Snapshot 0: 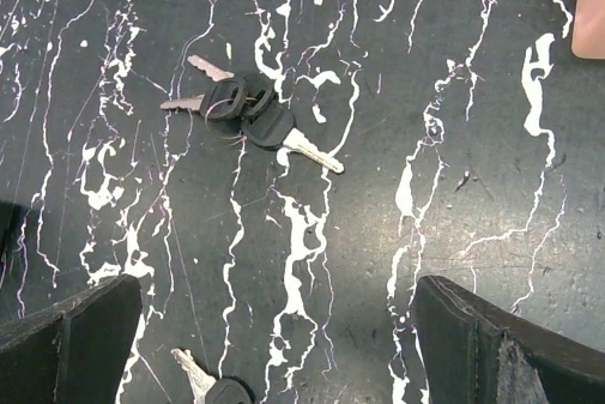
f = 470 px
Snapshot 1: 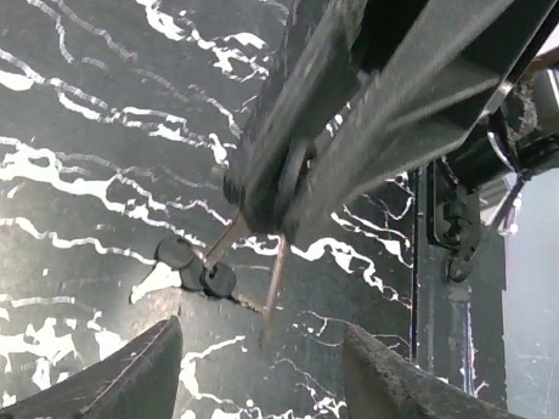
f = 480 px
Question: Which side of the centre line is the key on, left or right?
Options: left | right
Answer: left

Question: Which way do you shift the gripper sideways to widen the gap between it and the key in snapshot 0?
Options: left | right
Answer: right

